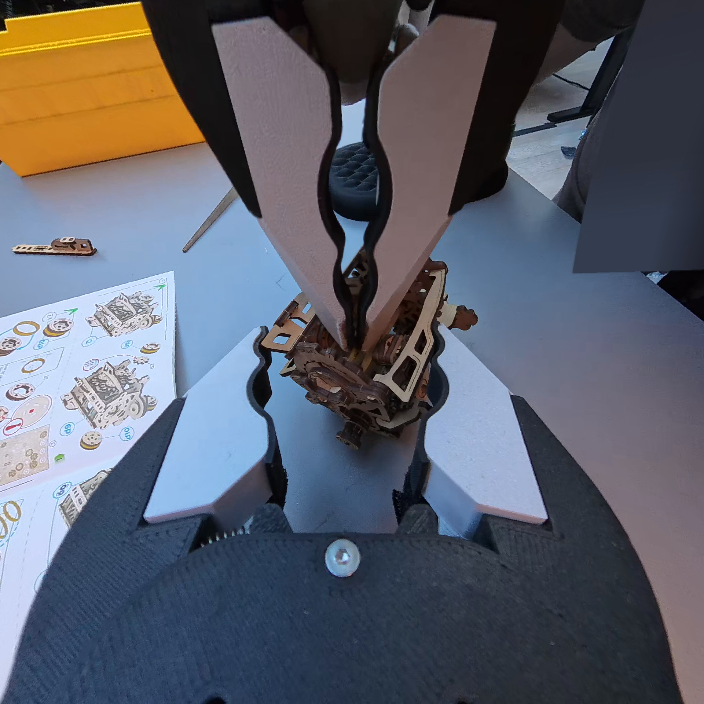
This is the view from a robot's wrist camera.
Question: How far from the camera would you say the grey table near (533, 304) is?
Options: 118 mm | 213 mm | 36 mm | 65 mm
Answer: 213 mm

Question: Tell me the distance from the viewpoint to the spot at (414, 118).
Options: 75 mm | 135 mm
Answer: 75 mm

Question: Can you see whether the spot at (333, 519) or the spot at (442, 553) is farther from the camera?
Options: the spot at (333, 519) | the spot at (442, 553)
Answer: the spot at (333, 519)

Question: Tell me whether the spot at (460, 36) is closer to the camera than the spot at (675, 467).
Options: No | Yes
Answer: Yes

Question: Distance of the grey table near (533, 304) relative to the spot at (675, 467)?
Options: 117 mm | 13 mm | 56 mm | 27 mm
Answer: 117 mm

Question: What's the distance from my viewpoint to the spot at (6, 635)?
Options: 68 mm | 125 mm
Answer: 125 mm

Question: the camera and the spot at (186, 220) less than 370 mm apart?
Options: Yes | No
Answer: Yes

